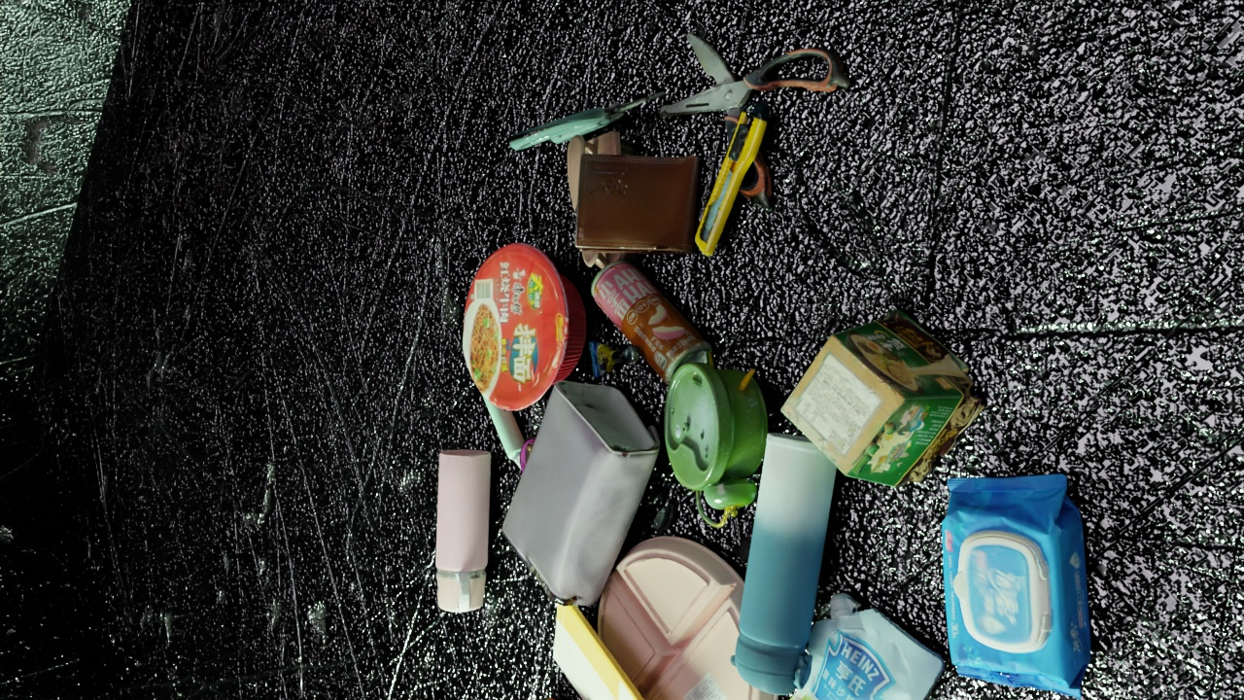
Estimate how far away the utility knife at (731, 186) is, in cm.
85.0
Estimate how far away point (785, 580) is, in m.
0.742
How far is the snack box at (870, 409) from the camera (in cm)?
70.9
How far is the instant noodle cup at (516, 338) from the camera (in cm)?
104.7
